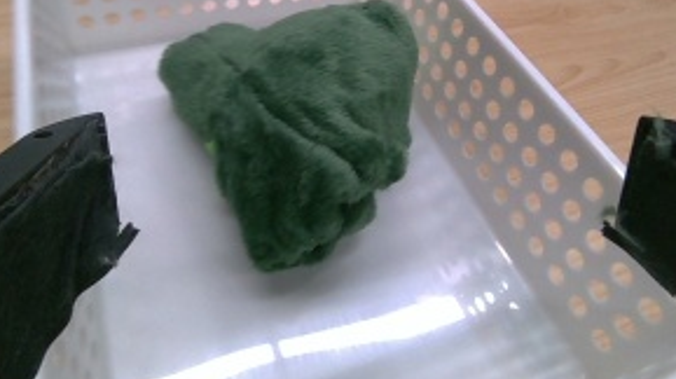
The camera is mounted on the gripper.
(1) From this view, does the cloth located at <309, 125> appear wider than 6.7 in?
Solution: nope
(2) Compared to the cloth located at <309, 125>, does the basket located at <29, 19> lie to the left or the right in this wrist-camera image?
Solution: left
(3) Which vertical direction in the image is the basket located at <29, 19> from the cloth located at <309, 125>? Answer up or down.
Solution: up
